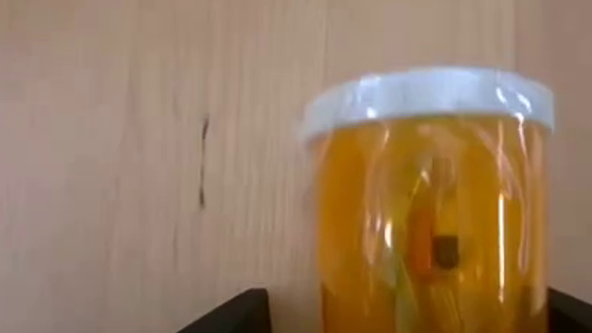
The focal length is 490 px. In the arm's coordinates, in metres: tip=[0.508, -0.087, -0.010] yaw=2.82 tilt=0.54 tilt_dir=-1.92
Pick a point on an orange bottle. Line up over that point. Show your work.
Orange bottle: pixel (428, 284)
Spot straight below the gripper: (406, 313)
Error right in the image: about 0.001 m
Error up in the image: about 0.004 m
Image right, in the arm's axes = (cos(yaw), sin(yaw)) = (cos(2.82), sin(2.82)) = (-0.949, 0.316)
Image up, in the arm's axes = (-sin(yaw), cos(yaw)) = (-0.316, -0.949)
Move = error right * image right + error up * image up = 0.001 * (-0.949, 0.316) + 0.004 * (-0.316, -0.949) = (-0.002, -0.003) m
Goal = tip + move = (0.508, -0.087) + (-0.002, -0.003) = (0.506, -0.090) m
Distance to move = sqrt((-0.002)^2 + (-0.003)^2) = 0.004 m
Already lined up (within 0.02 m)? 0.004 < 0.02, so yes
